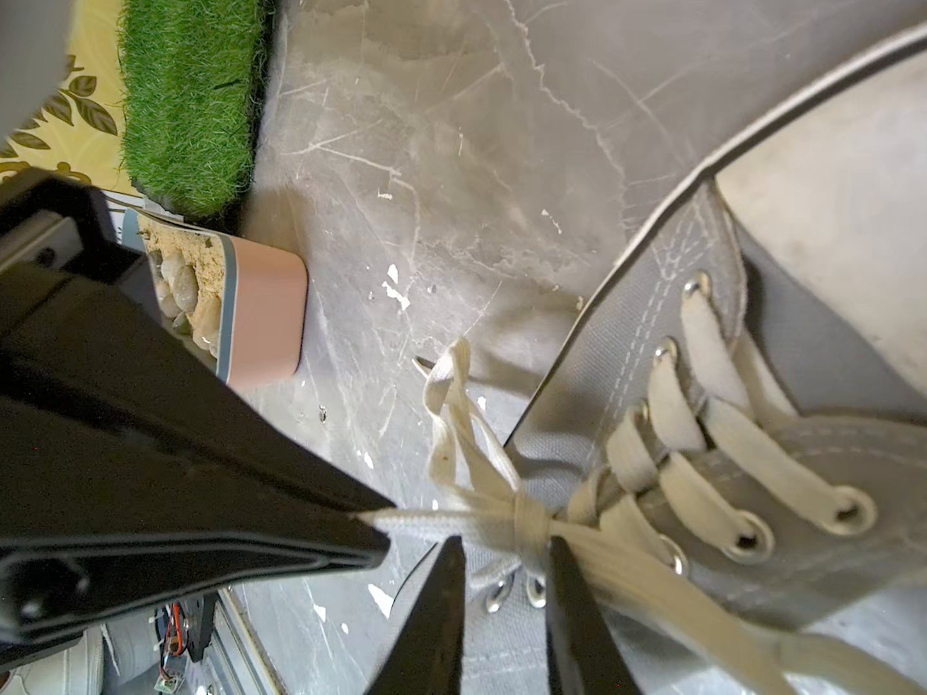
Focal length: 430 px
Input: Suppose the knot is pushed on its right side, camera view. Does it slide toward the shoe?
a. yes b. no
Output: b
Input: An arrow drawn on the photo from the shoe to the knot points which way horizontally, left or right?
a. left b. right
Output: a
